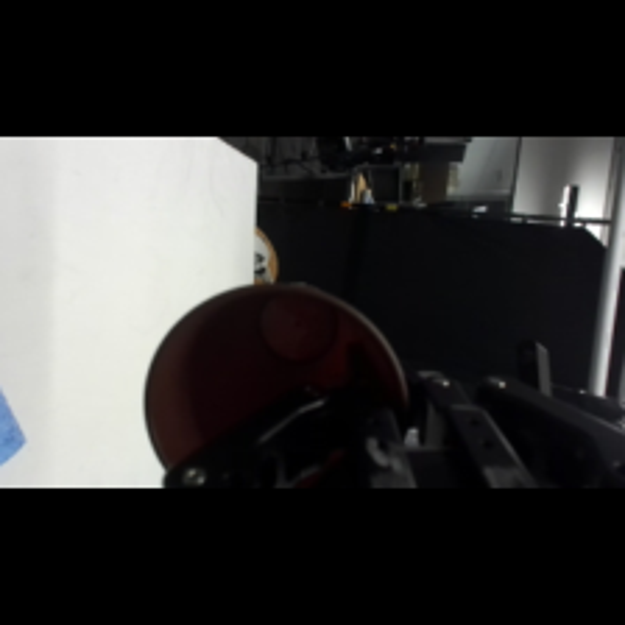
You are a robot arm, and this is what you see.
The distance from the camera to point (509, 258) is 127.0 centimetres.
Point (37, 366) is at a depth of 35.6 centimetres.
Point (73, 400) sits 39.8 centimetres from the camera.
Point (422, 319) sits 135.9 centimetres from the camera.
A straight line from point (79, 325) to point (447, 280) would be 124.2 centimetres long.
